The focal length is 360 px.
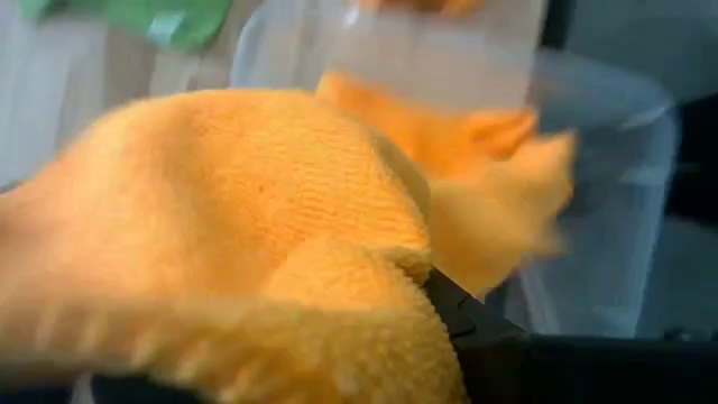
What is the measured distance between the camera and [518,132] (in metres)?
0.248

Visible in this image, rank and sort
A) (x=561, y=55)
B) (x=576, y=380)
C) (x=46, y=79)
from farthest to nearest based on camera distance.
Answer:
(x=561, y=55)
(x=46, y=79)
(x=576, y=380)

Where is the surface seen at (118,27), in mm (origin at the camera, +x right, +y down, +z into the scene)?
(-213, -156, 315)

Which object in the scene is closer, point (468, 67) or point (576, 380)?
point (576, 380)

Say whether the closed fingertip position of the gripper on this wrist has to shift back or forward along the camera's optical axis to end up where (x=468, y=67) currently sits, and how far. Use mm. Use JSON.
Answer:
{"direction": "forward", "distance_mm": 241}

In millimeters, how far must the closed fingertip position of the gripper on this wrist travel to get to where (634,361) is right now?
76

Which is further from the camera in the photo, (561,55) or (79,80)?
(561,55)

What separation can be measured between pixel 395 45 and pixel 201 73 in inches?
7.08

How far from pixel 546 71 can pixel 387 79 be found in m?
0.161

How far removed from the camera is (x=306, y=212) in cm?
8.1

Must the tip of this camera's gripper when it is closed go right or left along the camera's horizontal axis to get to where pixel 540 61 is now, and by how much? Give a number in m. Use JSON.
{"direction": "right", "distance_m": 0.167}

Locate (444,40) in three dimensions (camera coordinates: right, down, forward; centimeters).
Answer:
(8.0, -15.7, 34.6)

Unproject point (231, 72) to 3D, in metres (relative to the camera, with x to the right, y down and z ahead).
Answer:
(-0.118, -0.120, 0.327)

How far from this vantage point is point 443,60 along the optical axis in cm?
34.7

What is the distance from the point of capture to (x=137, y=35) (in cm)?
31.7

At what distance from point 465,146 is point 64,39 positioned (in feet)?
1.145

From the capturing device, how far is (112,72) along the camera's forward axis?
0.317m

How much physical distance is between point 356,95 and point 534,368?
23.1 cm

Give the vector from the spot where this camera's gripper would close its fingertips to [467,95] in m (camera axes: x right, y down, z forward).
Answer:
(0.092, -0.125, 0.242)

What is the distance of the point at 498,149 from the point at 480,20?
17.6 cm

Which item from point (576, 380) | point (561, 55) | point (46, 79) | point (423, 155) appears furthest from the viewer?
point (561, 55)

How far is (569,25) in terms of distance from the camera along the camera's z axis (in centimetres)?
35.5

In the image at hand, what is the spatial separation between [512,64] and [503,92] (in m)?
0.029

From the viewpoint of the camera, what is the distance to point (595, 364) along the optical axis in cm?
3.5

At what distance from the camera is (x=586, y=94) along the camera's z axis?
364 millimetres

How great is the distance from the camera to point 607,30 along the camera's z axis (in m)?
0.374

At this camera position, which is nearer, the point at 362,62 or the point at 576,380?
the point at 576,380
